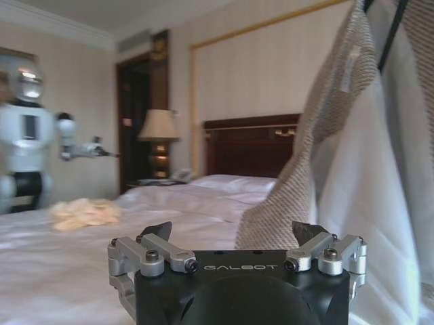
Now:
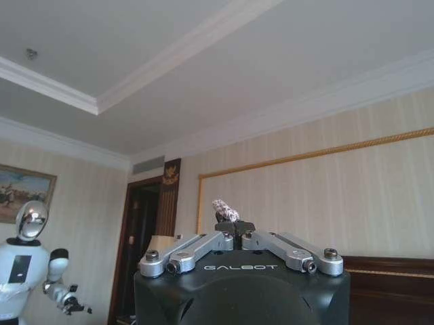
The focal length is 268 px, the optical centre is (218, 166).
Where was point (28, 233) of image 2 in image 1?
[27, 93]
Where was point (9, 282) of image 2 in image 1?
[22, 138]
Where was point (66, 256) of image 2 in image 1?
[72, 119]
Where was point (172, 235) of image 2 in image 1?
[168, 109]
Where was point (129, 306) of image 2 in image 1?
[135, 180]
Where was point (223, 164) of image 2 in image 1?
[215, 30]
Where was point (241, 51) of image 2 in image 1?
out of view
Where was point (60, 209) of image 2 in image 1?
[49, 92]
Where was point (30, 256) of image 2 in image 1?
[35, 117]
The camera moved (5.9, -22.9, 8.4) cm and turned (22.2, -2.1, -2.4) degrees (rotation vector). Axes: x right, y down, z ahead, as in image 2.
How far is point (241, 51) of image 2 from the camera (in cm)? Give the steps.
Match in image 1: out of view, so can't triangulate
Estimated depth ≈ 183.9 cm
